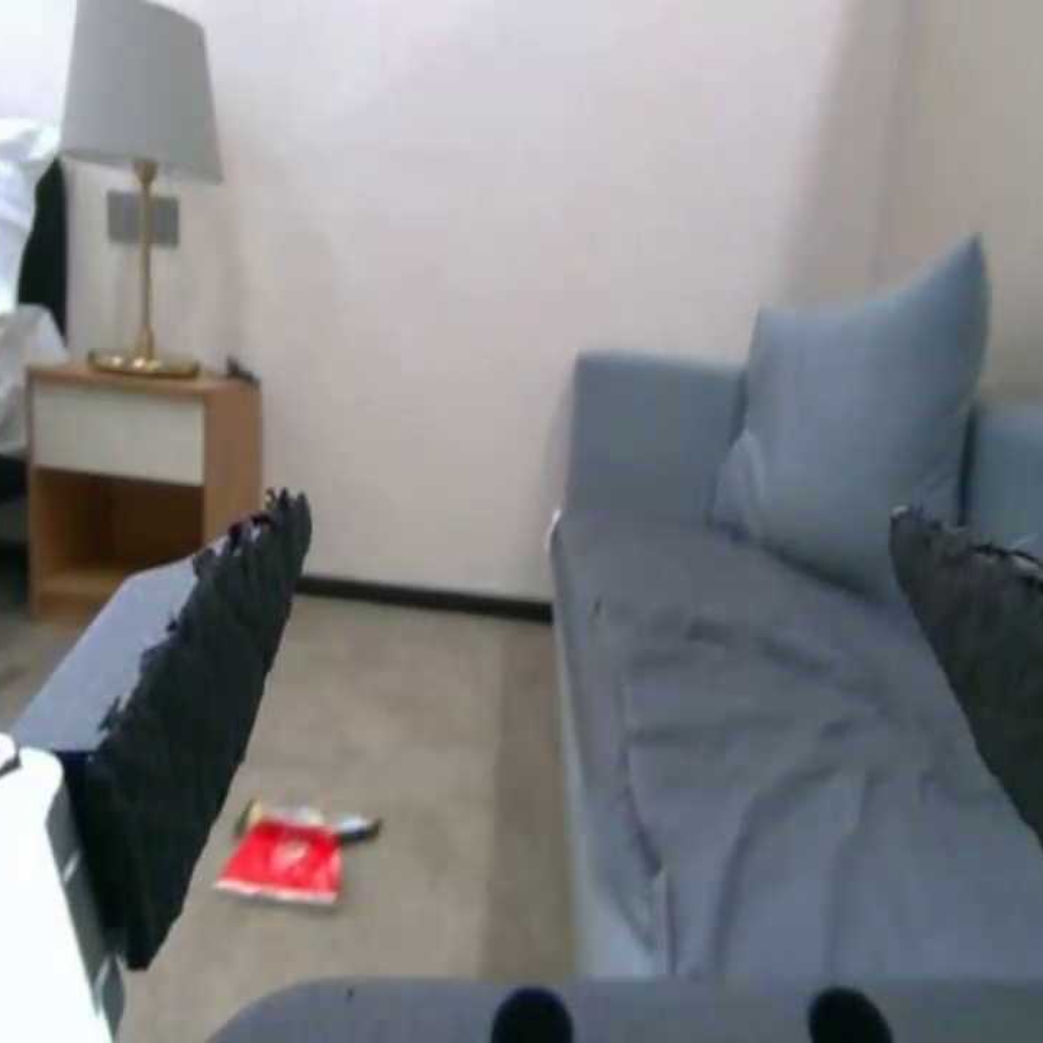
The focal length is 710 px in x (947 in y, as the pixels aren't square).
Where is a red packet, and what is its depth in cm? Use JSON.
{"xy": [281, 859], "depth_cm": 97.8}
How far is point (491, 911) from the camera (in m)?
1.002
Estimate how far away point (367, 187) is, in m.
1.824
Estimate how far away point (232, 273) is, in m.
1.850
